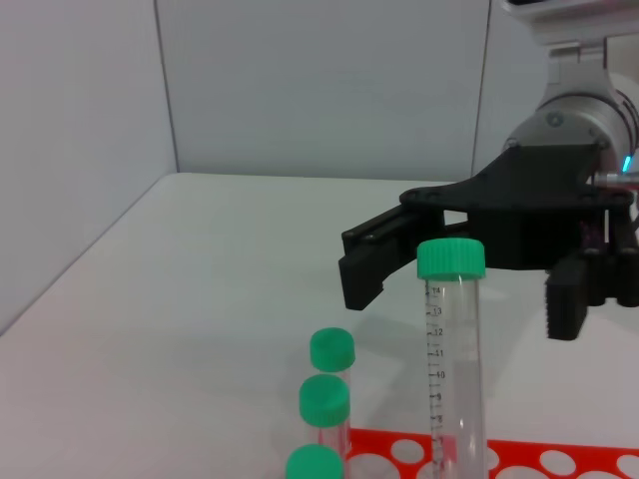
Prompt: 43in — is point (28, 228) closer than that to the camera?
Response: Yes

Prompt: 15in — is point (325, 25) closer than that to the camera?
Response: No

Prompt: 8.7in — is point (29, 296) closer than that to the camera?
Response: No

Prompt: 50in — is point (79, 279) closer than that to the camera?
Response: Yes

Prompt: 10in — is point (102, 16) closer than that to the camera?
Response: No

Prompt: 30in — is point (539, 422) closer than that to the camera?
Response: Yes

